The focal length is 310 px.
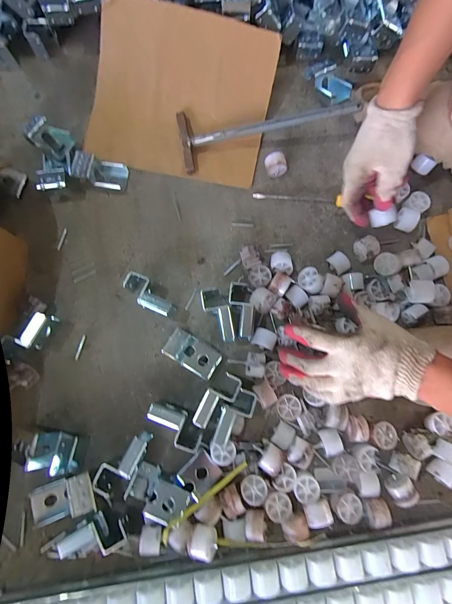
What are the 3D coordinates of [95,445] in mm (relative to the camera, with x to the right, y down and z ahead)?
(-187, 205, 440)

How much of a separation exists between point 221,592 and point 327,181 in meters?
0.616

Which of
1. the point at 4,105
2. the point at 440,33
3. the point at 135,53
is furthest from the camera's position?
the point at 4,105

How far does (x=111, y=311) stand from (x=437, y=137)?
587 mm

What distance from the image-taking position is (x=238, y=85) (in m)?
0.530

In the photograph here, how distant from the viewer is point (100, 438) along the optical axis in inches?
17.45

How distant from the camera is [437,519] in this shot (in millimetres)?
426

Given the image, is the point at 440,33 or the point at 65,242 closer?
the point at 440,33

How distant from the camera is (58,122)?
0.549 meters

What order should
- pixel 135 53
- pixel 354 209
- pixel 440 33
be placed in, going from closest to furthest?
pixel 440 33
pixel 354 209
pixel 135 53

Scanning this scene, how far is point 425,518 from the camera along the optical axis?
0.430 m

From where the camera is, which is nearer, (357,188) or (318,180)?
(357,188)

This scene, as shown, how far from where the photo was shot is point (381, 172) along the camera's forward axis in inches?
15.69

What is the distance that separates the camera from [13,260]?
461mm

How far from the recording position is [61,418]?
449mm

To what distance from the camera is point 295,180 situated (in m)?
0.537

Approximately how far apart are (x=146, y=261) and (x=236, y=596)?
1.528ft

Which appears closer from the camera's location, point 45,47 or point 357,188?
point 357,188

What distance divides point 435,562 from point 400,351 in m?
0.285

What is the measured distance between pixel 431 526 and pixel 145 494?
39.1cm

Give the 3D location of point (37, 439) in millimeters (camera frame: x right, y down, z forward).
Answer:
(-251, 184, 409)

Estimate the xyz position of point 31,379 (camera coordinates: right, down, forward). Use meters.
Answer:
(-0.285, 0.113, 0.449)

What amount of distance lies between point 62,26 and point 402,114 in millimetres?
598
